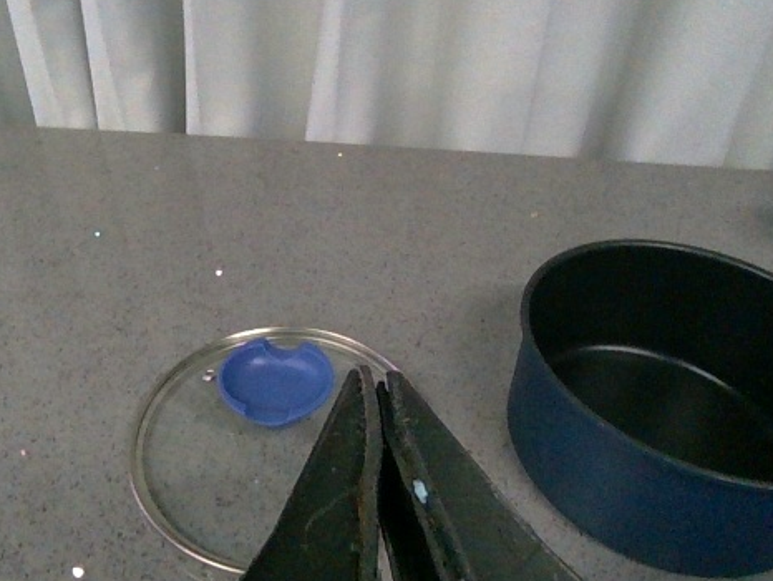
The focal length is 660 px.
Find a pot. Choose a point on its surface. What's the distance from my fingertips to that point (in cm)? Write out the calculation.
Where the fingertips would meet: at (369, 394), depth ~ 10.2 cm
Pot: at (674, 405), depth ~ 39.3 cm
Forward = object depth - fingertip depth = 39.3 - 10.2 = 29.1 cm
Right of the fingertips ~ 20.8 cm
Down from the fingertips ~ 6.9 cm
Straight-line distance = sqrt(forward**2 + right**2 + down**2) = sqrt(29.1**2 + 20.8**2 + 6.9**2) = 36.4 cm
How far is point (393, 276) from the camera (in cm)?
50.2
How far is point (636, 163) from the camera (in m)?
0.657
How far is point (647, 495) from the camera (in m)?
0.283
